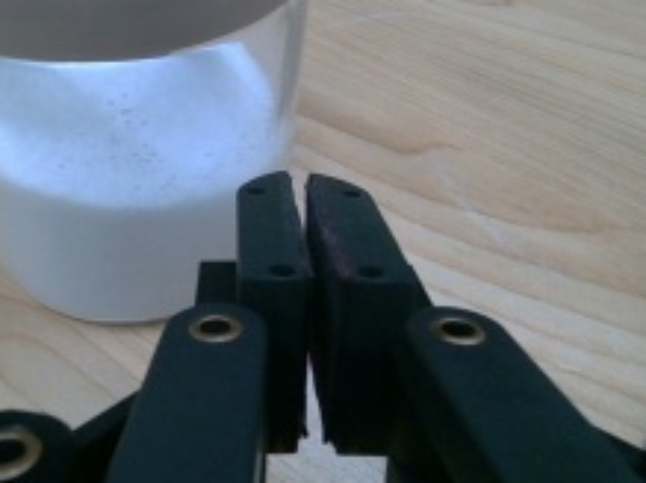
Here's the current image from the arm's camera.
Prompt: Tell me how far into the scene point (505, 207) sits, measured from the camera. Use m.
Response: 0.188

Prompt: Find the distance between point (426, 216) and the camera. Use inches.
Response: 7.2

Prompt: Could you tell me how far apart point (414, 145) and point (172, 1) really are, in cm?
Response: 12.4

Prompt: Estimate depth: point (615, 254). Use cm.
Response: 18.2

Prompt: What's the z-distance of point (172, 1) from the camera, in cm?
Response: 8.7

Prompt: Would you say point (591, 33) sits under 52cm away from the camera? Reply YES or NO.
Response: YES

